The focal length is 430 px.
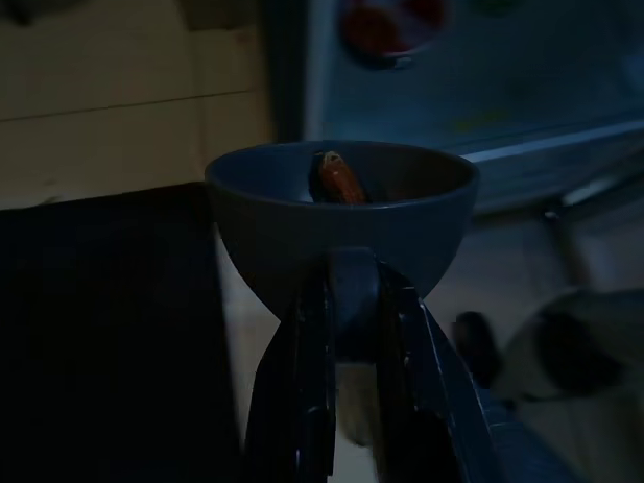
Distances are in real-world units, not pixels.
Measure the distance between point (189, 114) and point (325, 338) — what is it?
0.791m

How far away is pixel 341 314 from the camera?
0.303 feet

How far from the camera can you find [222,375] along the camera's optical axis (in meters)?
0.648

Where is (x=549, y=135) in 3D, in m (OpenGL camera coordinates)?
(0.271, 0.127, -0.489)

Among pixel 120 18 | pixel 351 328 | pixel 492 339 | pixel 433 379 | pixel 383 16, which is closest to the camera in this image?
pixel 433 379

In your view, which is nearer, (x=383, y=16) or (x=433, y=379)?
(x=433, y=379)

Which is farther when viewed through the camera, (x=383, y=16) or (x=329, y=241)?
(x=383, y=16)

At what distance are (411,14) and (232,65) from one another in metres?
0.463

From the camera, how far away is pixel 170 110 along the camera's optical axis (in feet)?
2.578

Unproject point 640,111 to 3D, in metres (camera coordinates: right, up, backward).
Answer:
(0.381, 0.156, -0.489)

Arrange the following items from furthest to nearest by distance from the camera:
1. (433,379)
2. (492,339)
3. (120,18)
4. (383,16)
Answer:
(120,18)
(492,339)
(383,16)
(433,379)

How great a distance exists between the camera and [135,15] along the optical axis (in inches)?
32.68

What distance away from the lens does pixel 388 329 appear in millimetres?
83

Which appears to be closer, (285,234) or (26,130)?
(285,234)

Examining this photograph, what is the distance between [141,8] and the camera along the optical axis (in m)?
0.833

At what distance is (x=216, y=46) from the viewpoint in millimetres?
815

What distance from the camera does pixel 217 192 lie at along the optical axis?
0.121 meters

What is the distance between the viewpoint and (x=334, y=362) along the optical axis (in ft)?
0.241

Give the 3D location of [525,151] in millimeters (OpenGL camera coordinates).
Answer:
(233, 103, -472)

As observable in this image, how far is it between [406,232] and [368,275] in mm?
19

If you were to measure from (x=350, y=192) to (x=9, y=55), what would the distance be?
0.953 meters

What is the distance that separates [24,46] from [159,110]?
0.312 meters

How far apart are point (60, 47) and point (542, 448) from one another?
39.51 inches
